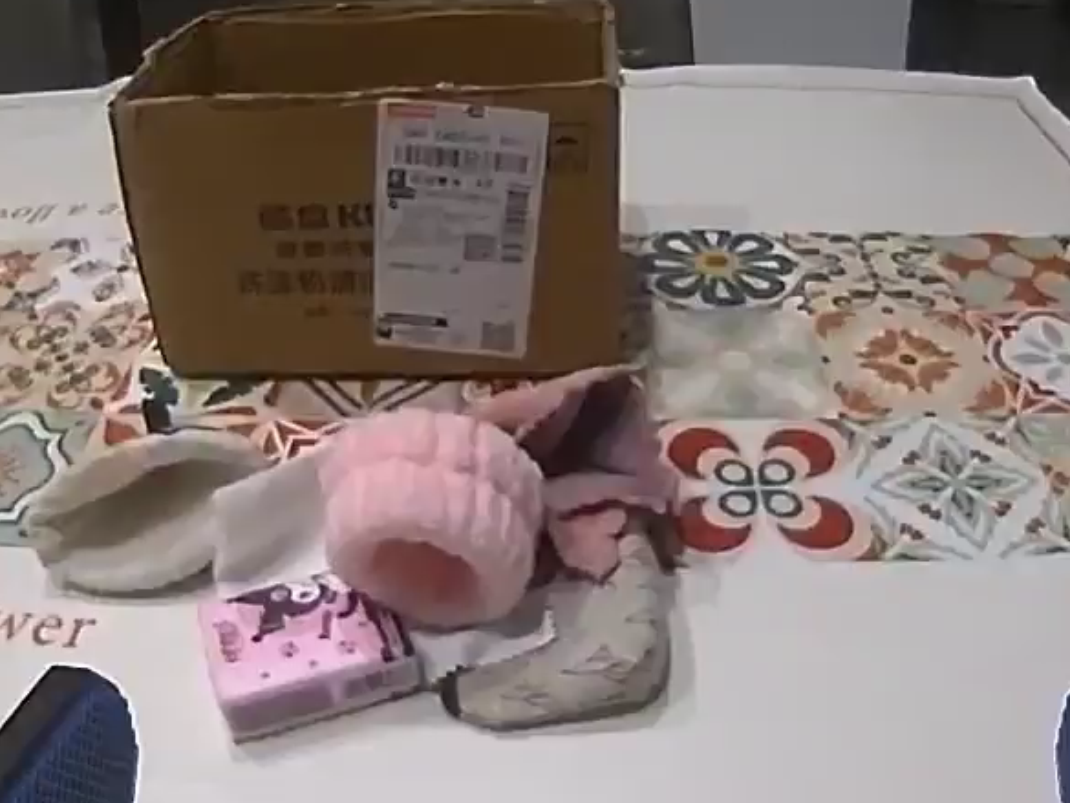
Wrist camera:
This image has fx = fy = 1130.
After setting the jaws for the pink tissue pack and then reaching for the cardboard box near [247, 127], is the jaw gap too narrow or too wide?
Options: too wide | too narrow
too narrow
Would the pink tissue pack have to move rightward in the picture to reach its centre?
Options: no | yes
yes
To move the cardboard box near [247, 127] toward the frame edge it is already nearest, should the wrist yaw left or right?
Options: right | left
right
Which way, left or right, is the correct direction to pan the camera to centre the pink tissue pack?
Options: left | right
left
